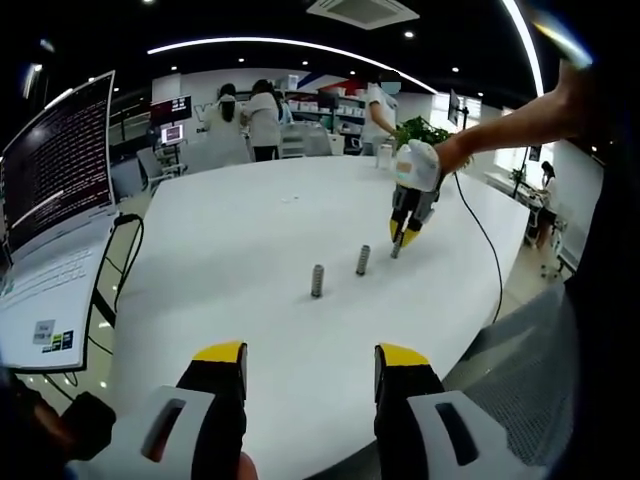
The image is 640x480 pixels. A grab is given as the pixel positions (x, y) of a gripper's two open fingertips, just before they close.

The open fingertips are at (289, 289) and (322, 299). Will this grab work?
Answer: No

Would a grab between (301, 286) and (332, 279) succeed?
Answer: Yes

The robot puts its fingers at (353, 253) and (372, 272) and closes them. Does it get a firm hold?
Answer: Yes

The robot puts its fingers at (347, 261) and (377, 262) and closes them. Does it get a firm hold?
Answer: Yes

